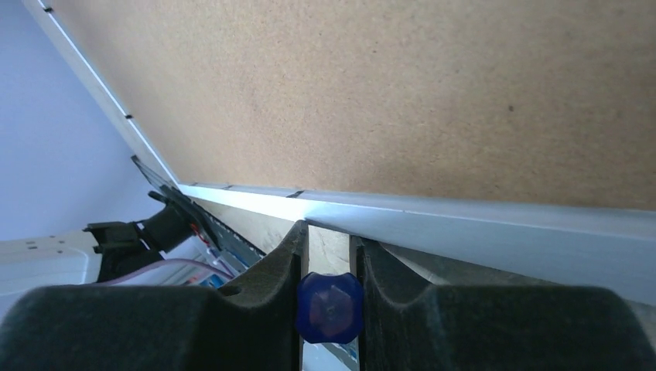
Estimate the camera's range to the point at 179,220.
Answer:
52.4 cm.
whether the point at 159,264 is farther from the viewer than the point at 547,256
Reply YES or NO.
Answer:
YES.
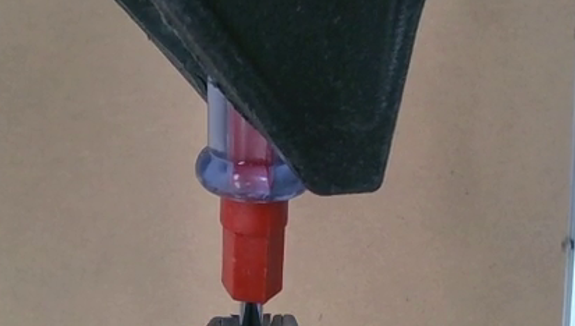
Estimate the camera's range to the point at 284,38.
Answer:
8.1 cm.
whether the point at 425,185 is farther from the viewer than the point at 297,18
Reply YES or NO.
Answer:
YES.
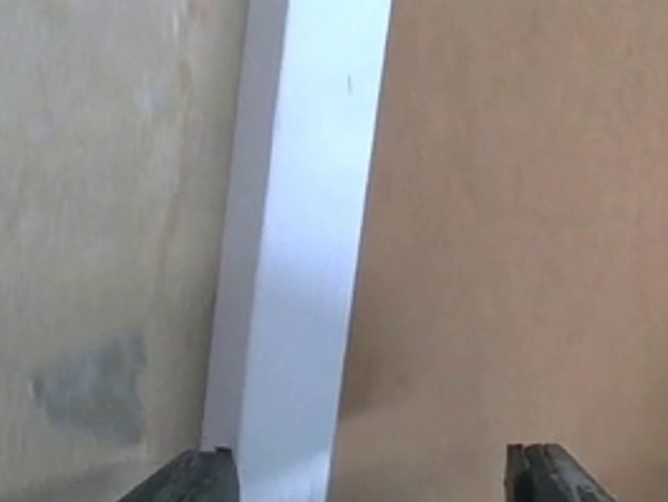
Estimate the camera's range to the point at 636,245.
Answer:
18.5 cm.
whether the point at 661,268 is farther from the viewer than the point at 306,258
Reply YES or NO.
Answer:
YES.
